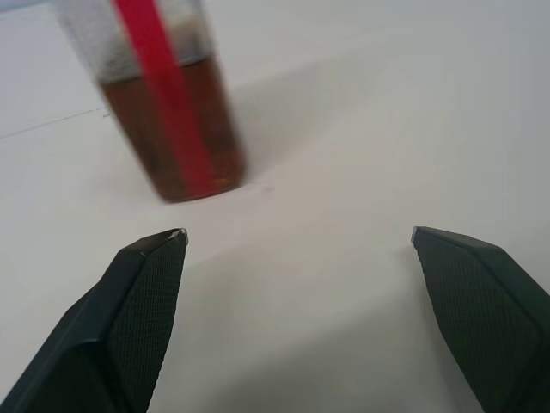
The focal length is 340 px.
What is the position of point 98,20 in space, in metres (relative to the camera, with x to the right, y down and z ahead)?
(-0.058, -0.063, 0.110)

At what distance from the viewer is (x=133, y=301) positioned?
65 millimetres

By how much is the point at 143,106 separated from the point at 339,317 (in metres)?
0.104

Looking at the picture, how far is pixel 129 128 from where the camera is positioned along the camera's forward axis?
13.5 cm

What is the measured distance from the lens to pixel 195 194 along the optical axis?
156mm

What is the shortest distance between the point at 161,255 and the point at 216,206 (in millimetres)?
77

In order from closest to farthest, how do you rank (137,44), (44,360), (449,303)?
(44,360), (449,303), (137,44)

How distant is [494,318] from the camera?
66 mm

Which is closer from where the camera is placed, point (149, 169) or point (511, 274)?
point (511, 274)

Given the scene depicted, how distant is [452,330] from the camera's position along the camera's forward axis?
79 mm

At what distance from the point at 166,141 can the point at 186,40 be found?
40 mm

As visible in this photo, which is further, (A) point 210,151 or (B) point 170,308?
(A) point 210,151

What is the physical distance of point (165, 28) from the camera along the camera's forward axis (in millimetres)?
112

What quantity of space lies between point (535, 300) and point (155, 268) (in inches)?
3.03

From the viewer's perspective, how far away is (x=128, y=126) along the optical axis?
0.441 feet

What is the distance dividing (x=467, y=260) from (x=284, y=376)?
59 mm

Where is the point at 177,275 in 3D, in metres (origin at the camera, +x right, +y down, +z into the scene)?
(-0.027, 0.018, 0.093)

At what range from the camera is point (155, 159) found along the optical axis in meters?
0.143

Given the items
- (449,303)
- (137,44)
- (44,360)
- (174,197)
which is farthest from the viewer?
(174,197)

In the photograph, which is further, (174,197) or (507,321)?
(174,197)

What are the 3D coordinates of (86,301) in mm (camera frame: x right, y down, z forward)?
(-35, 17, 63)

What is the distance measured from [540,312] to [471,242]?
0.92 inches

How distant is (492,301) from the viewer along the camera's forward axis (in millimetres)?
67
